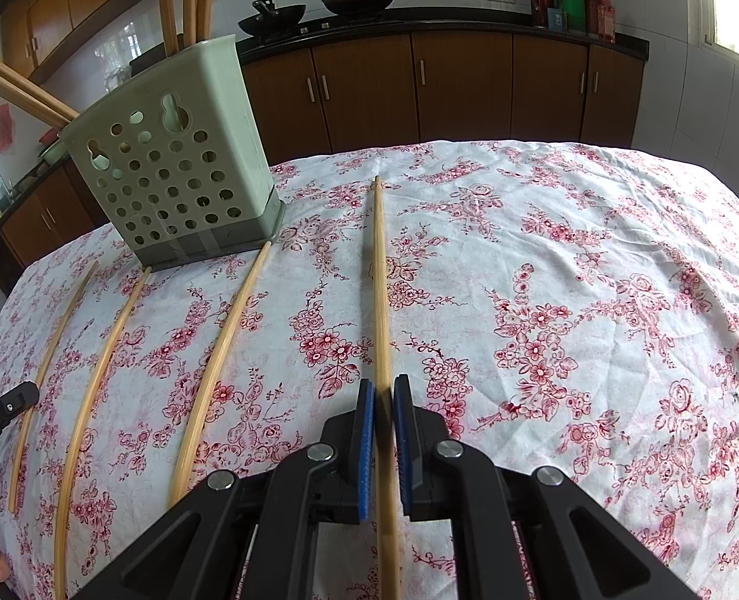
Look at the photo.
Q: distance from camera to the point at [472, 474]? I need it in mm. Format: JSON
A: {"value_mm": 63}
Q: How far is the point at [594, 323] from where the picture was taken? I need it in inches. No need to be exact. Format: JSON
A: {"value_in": 5}
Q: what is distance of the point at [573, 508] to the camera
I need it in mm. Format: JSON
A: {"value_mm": 47}
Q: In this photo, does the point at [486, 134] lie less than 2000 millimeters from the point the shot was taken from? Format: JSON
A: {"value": true}
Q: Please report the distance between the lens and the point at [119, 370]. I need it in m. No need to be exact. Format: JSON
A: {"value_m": 0.16}
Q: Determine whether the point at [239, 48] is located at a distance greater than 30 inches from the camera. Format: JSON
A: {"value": true}
